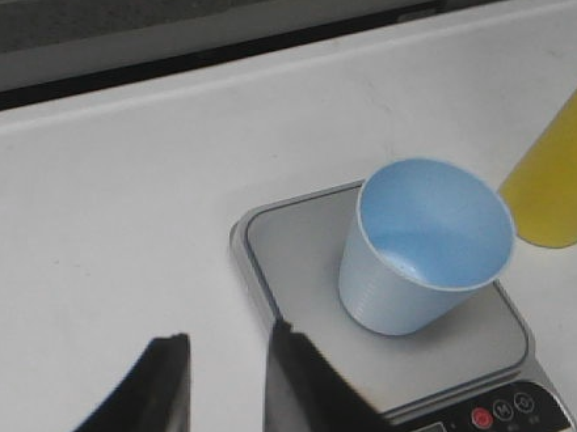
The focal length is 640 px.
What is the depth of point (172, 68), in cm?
51.0
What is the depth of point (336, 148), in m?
0.479
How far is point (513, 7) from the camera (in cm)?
58.3
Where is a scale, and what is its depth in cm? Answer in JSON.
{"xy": [460, 384], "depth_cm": 35.5}
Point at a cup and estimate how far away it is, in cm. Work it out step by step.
Pixel: (432, 233)
Endpoints: (339, 289), (491, 189)
Span in the image = sqrt((491 - 339)**2 + (289 - 189)**2) = 182 px
Real span ~ 9.4 cm
Depth = focal length * real span / span in the image = 640 * 9.4 / 182 = 33.1 cm
